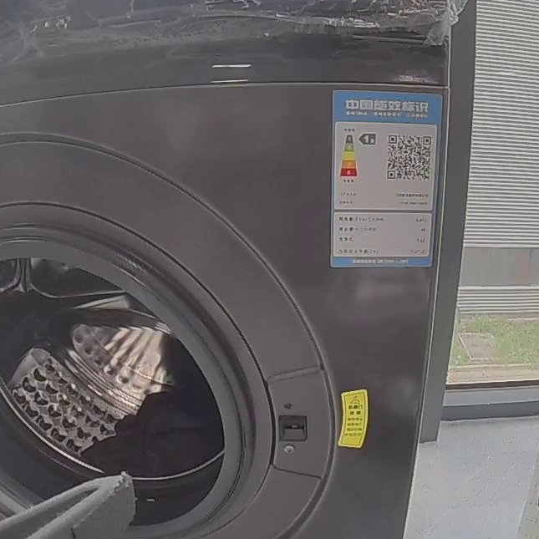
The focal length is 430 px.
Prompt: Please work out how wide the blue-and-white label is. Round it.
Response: 7 cm

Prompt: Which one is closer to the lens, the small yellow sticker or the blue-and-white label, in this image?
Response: the blue-and-white label

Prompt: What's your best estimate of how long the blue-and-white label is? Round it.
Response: 11 cm

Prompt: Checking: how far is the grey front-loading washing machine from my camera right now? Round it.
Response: 26 cm

